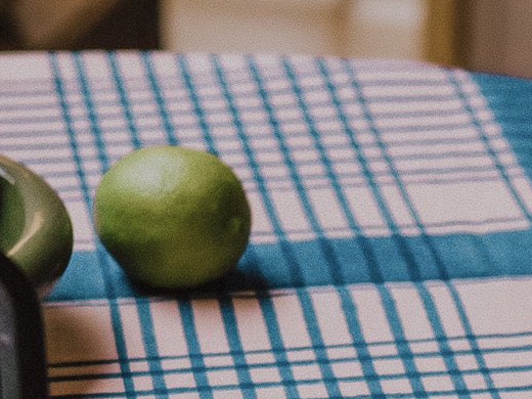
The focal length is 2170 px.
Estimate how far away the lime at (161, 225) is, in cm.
110.8
